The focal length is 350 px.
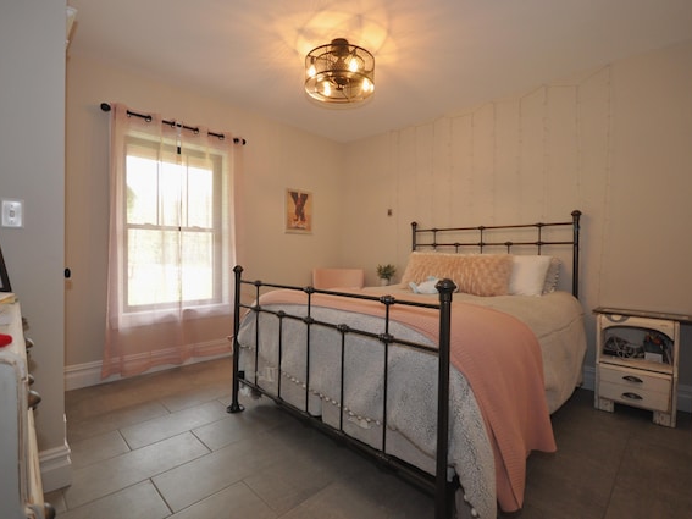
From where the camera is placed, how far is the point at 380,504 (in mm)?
1481

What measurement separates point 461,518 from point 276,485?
80cm

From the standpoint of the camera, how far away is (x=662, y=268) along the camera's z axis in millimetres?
2530

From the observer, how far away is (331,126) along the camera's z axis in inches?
161

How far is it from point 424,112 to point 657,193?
6.78 feet

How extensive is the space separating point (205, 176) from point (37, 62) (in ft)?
5.84

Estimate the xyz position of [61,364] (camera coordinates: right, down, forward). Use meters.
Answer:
(-1.27, 0.47, 1.53)

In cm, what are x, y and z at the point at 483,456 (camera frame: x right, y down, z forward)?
(46, 66, 119)

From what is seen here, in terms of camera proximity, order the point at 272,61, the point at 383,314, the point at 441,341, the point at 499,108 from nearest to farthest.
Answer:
1. the point at 441,341
2. the point at 383,314
3. the point at 272,61
4. the point at 499,108

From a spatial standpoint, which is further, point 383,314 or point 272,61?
point 272,61

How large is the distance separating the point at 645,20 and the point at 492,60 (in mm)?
886

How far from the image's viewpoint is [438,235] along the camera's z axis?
12.2ft

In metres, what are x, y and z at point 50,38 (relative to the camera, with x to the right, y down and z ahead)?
(-1.27, -0.95, 1.47)

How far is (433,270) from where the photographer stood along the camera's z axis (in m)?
3.08

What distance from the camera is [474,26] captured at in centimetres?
230

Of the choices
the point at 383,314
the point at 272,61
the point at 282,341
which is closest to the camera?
the point at 383,314

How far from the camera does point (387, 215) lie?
421 cm

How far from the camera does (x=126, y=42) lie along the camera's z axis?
8.08 feet

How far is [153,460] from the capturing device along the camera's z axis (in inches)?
68.2

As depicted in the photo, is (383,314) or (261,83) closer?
(383,314)

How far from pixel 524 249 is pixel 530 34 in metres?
1.66

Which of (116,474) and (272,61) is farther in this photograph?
(272,61)

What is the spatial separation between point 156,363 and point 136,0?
103 inches
